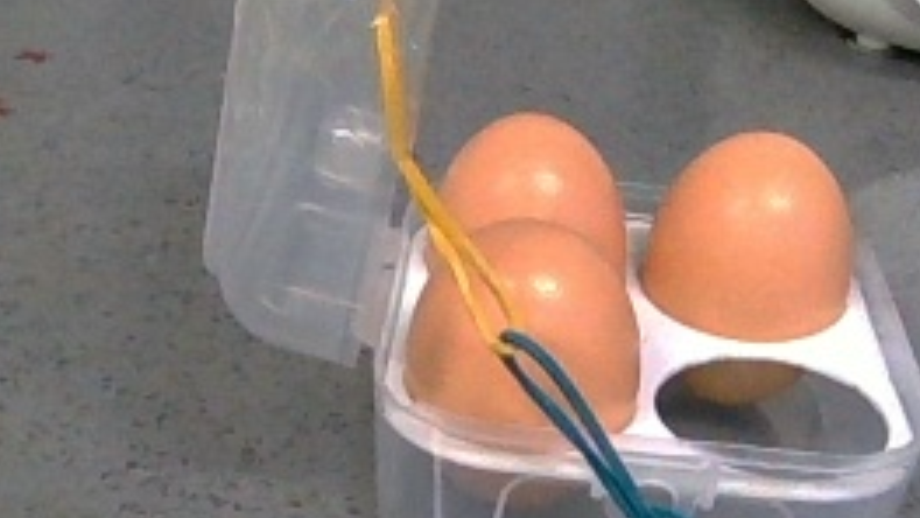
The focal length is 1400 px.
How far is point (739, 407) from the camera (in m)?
0.26
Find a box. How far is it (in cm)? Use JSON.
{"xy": [788, 488], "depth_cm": 23.1}
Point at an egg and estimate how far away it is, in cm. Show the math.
Location: (529, 166)
Endpoints: (455, 157), (620, 202)
Span in pixels = √((620 − 455)² + (202 − 157)²) = 171 px
Real span ≈ 3.4 cm
Depth = focal length × real span / span in pixels = 1400 × 3.4 / 171 = 27.8 cm
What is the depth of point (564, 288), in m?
0.23
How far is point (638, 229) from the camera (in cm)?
30.2
